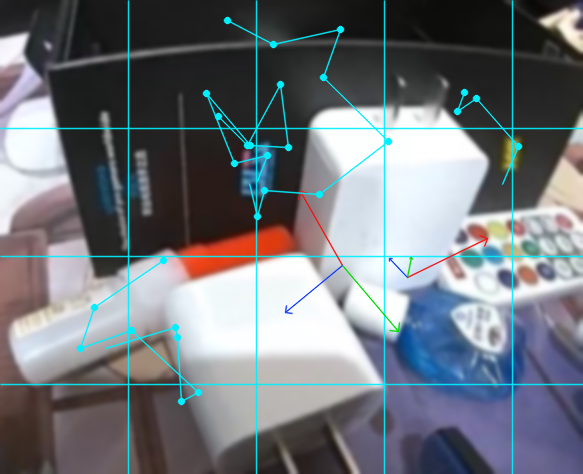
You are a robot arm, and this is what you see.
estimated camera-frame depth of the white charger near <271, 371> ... 4 inches
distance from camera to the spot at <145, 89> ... 4 inches
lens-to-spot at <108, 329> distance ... 4 inches
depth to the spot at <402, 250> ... 6 inches
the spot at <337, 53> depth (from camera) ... 5 inches
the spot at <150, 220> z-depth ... 5 inches
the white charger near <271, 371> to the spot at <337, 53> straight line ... 3 inches
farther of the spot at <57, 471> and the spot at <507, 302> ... the spot at <507, 302>
